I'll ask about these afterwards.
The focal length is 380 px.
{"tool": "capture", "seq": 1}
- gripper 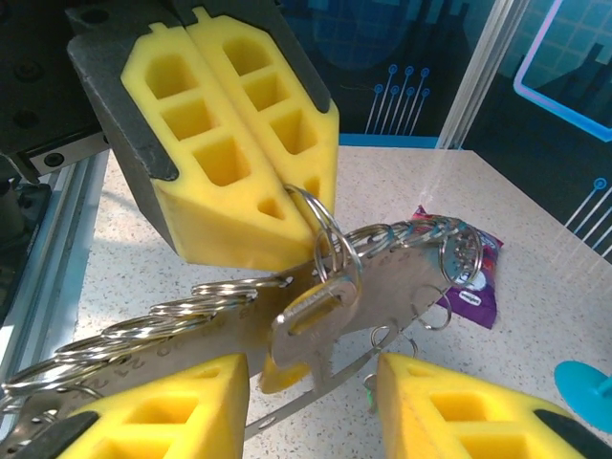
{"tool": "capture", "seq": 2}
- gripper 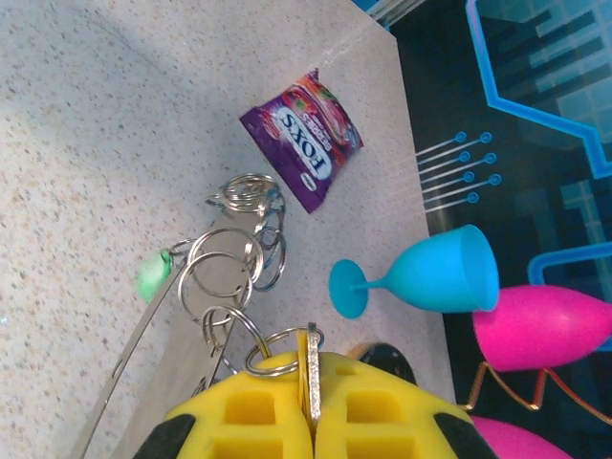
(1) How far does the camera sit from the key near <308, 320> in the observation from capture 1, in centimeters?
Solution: 9.0
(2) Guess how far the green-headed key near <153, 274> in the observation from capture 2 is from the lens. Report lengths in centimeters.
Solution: 29.6
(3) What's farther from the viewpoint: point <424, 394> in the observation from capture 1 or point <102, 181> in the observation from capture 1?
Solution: point <102, 181> in the observation from capture 1
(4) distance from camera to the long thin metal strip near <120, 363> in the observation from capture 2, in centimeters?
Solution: 27.4
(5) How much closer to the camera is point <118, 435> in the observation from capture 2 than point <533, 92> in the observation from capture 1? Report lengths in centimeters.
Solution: 41.0
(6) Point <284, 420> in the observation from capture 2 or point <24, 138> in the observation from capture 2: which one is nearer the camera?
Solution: point <284, 420> in the observation from capture 2
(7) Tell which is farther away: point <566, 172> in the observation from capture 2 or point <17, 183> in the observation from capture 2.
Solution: point <566, 172> in the observation from capture 2
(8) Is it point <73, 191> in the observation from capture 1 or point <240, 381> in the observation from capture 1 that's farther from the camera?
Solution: point <73, 191> in the observation from capture 1
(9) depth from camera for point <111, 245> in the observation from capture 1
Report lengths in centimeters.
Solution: 40.6
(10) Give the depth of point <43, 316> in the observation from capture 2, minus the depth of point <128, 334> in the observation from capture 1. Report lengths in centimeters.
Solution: 16.6
